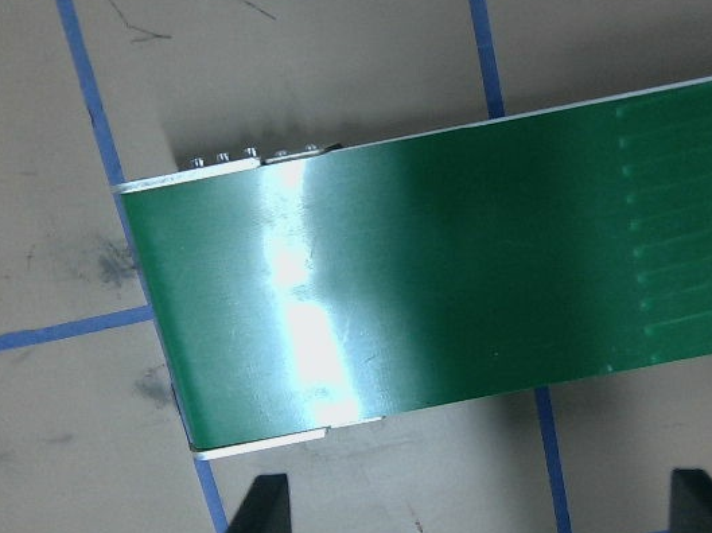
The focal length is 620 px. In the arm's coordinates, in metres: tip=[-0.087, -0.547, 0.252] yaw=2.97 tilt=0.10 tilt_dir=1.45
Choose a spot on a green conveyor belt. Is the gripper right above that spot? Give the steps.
Green conveyor belt: at (662, 225)
Going straight down, the gripper lands at: (447, 297)
Error right in the picture ≈ 0.118 m
Error up in the picture ≈ 0.038 m
Picture right, in the arm's axes = (cos(yaw), sin(yaw)) = (cos(2.97), sin(2.97)) = (-0.985, 0.171)
Picture up, in the arm's axes = (-sin(yaw), cos(yaw)) = (-0.171, -0.985)
Move = error right × picture right + error up × picture up = 0.118 × (-0.985, 0.171) + 0.038 × (-0.171, -0.985) = (-0.123, -0.017) m
Target = tip + move = (-0.087, -0.547) + (-0.123, -0.017) = (-0.210, -0.564) m
Length of the move = √((-0.123)² + (-0.017)²) = 0.124 m
Lined up (within 0.02 m)? 0.124 ≥ 0.02, so no
